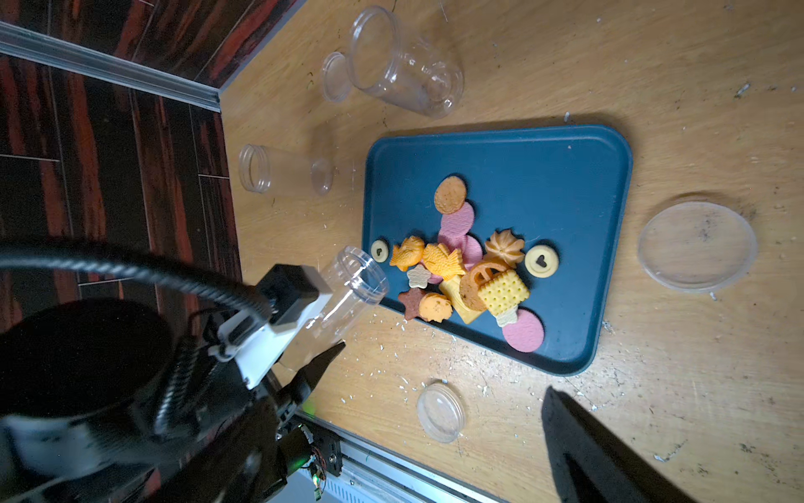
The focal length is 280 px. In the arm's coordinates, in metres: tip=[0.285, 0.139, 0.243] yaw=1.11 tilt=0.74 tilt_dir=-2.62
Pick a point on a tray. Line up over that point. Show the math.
Tray: pixel (566, 174)
Going straight down, the gripper lands at: (549, 289)
Error right in the image ≈ 0.010 m
Error up in the image ≈ 0.104 m
Image right, in the arm's axes = (cos(yaw), sin(yaw)) = (cos(1.11), sin(1.11)) = (0.445, 0.896)
Image up, in the arm's axes = (-sin(yaw), cos(yaw)) = (-0.896, 0.445)
Move = error right × image right + error up × image up = 0.010 × (0.445, 0.896) + 0.104 × (-0.896, 0.445) = (-0.089, 0.055) m
Target = tip + move = (0.285, 0.139) + (-0.089, 0.055) = (0.196, 0.194) m
Distance to move = √((-0.089)² + 0.055²) = 0.105 m
Lined up already (within 0.02 m)? 0.105 ≥ 0.02, so no
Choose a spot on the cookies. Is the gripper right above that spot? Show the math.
Cookies: pixel (460, 270)
Going straight down, the gripper lands at: (549, 289)
Error right in the image ≈ -0.086 m
Error up in the image ≈ 0.012 m
Image right, in the arm's axes = (cos(yaw), sin(yaw)) = (cos(1.11), sin(1.11)) = (0.445, 0.896)
Image up, in the arm's axes = (-sin(yaw), cos(yaw)) = (-0.896, 0.445)
Move = error right × image right + error up × image up = -0.086 × (0.445, 0.896) + 0.012 × (-0.896, 0.445) = (-0.049, -0.072) m
Target = tip + move = (0.285, 0.139) + (-0.049, -0.072) = (0.236, 0.067) m
Distance to move = √((-0.049)² + (-0.072)²) = 0.087 m
Lined up (within 0.02 m)? 0.087 ≥ 0.02, so no
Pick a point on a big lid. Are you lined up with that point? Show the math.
Big lid: pixel (696, 242)
Going straight down, the gripper lands at: (549, 289)
Error right in the image ≈ 0.101 m
Error up in the image ≈ 0.048 m
Image right, in the arm's axes = (cos(yaw), sin(yaw)) = (cos(1.11), sin(1.11)) = (0.445, 0.896)
Image up, in the arm's axes = (-sin(yaw), cos(yaw)) = (-0.896, 0.445)
Move = error right × image right + error up × image up = 0.101 × (0.445, 0.896) + 0.048 × (-0.896, 0.445) = (0.002, 0.112) m
Target = tip + move = (0.285, 0.139) + (0.002, 0.112) = (0.287, 0.251) m
Distance to move = √(0.002² + 0.112²) = 0.112 m
Lined up (within 0.02 m)? 0.112 ≥ 0.02, so no
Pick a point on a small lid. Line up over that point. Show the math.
Small lid: pixel (439, 411)
Going straight down, the gripper lands at: (549, 289)
Error right in the image ≈ -0.128 m
Error up in the image ≈ -0.172 m
Image right, in the arm's axes = (cos(yaw), sin(yaw)) = (cos(1.11), sin(1.11)) = (0.445, 0.896)
Image up, in the arm's axes = (-sin(yaw), cos(yaw)) = (-0.896, 0.445)
Move = error right × image right + error up × image up = -0.128 × (0.445, 0.896) + (-0.172) × (-0.896, 0.445) = (0.097, -0.191) m
Target = tip + move = (0.285, 0.139) + (0.097, -0.191) = (0.382, -0.052) m
Distance to move = √(0.097² + (-0.191)²) = 0.214 m
Lined up already (within 0.02 m)? 0.214 ≥ 0.02, so no
